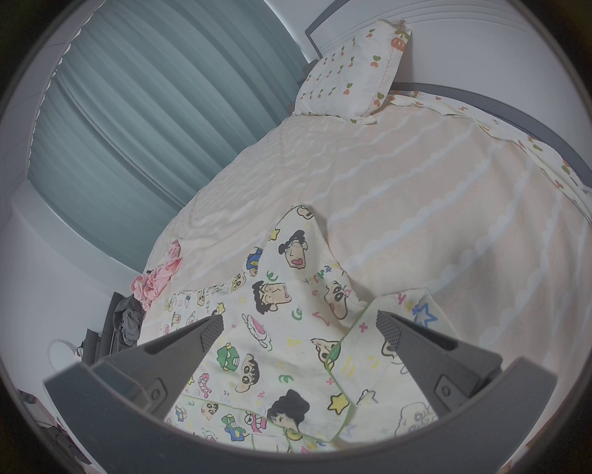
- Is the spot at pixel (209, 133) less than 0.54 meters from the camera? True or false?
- false
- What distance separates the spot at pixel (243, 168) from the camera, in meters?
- 0.726 meters
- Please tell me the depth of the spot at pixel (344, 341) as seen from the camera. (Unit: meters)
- 0.123 meters
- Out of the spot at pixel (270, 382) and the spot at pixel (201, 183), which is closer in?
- the spot at pixel (270, 382)
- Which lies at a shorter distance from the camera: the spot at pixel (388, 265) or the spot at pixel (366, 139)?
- the spot at pixel (388, 265)
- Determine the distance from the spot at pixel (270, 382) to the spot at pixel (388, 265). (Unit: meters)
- 0.194 meters
